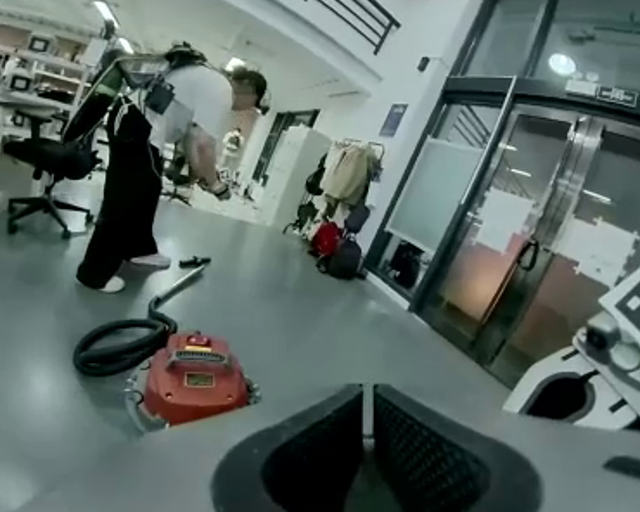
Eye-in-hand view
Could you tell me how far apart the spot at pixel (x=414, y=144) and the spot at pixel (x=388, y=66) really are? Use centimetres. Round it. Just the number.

149

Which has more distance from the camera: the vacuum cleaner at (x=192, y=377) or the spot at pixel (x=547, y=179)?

spot at pixel (x=547, y=179)

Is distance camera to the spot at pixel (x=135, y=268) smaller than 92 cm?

nope

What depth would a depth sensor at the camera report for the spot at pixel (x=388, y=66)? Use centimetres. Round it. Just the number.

327

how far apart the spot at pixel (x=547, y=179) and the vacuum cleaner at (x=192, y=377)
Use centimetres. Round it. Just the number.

267

